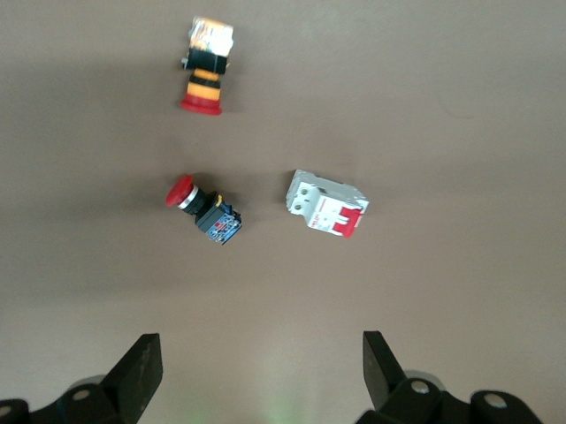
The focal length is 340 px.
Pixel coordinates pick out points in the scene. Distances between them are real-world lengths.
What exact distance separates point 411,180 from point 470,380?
402mm

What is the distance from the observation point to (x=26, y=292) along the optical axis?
15.82 inches

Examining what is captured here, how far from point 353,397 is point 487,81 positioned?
49.6 cm

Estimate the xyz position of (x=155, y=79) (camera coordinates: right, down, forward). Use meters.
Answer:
(-0.121, -0.126, 0.317)

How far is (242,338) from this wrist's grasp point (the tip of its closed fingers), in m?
0.332

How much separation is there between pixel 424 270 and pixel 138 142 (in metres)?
0.382

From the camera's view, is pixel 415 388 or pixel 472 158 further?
pixel 472 158

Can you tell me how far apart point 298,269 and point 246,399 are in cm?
25.3

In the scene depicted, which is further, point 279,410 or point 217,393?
point 279,410

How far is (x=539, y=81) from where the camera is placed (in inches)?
14.09

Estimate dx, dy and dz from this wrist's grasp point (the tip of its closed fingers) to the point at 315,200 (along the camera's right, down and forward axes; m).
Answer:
(0.040, -0.073, 0.167)

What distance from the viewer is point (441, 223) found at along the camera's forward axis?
0.425 m

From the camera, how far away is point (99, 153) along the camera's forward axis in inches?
13.41

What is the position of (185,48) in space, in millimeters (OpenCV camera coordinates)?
(-91, -150, 309)

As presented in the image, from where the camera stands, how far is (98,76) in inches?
12.23

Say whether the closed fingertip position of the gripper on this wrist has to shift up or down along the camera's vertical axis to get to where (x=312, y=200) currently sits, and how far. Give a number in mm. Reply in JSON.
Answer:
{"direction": "up", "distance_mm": 73}

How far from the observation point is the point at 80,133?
0.330m

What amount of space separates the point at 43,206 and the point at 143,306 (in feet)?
0.537

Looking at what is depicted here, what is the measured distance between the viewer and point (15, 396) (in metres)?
0.473

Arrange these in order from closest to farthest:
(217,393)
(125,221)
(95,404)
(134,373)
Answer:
1. (95,404)
2. (134,373)
3. (125,221)
4. (217,393)

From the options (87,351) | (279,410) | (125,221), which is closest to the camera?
(125,221)

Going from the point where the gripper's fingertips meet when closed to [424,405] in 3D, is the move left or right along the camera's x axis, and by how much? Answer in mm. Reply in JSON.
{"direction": "right", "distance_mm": 50}

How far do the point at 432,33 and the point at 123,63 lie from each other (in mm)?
291

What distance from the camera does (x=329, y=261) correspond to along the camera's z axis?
0.431 metres

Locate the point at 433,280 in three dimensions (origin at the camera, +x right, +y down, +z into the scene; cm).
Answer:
(20.2, 9.1, 46.4)

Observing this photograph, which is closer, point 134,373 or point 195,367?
point 134,373

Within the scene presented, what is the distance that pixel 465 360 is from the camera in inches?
21.55
